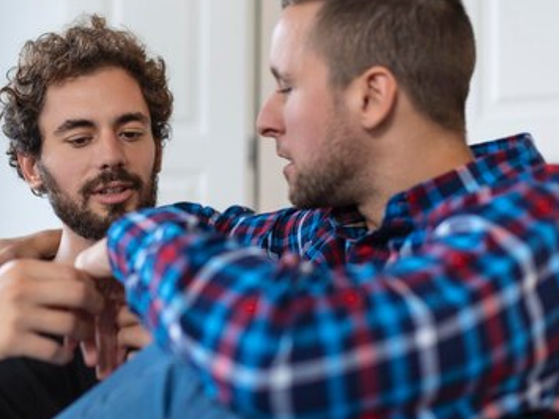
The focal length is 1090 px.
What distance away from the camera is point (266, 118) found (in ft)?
3.88

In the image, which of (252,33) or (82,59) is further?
(252,33)

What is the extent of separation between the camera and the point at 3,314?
963 mm

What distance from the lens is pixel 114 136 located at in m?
1.56

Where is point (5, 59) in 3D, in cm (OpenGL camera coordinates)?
(-103, 57, -405)

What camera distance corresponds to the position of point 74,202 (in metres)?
1.53

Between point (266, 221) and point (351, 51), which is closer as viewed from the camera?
point (351, 51)

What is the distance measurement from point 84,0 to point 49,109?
5.99 ft

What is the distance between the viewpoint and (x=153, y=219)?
918 millimetres

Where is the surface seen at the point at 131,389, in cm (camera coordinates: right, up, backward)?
(-12, -15, -88)

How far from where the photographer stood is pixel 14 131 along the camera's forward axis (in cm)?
167

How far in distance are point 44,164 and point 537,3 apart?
1585mm

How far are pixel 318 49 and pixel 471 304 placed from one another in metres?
0.39

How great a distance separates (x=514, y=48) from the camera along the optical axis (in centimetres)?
278

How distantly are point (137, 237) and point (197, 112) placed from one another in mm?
2389

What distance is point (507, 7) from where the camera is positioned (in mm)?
2792

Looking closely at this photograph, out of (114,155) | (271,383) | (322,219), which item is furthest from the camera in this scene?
(114,155)

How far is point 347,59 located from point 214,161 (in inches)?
84.7

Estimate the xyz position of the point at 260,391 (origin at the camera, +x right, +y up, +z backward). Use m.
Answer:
(-0.01, -0.13, -0.78)

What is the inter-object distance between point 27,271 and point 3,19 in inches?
130

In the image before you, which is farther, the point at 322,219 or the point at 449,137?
the point at 322,219

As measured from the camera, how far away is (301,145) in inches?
43.8

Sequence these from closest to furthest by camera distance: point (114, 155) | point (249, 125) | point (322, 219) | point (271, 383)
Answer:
point (271, 383)
point (322, 219)
point (114, 155)
point (249, 125)
